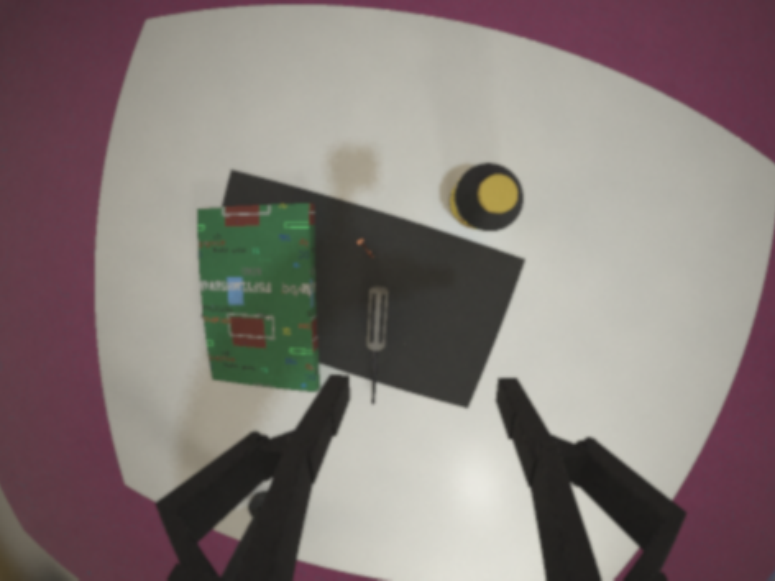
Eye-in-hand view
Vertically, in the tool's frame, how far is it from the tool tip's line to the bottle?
up by 9 cm
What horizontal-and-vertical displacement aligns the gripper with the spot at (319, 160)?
left by 13 cm, up by 14 cm
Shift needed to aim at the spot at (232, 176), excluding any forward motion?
left by 25 cm, up by 13 cm
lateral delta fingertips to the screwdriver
left by 6 cm
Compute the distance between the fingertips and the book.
32 cm
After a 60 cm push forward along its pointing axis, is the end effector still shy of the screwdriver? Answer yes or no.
no
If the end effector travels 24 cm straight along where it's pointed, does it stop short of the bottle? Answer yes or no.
no
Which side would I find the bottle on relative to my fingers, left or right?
right
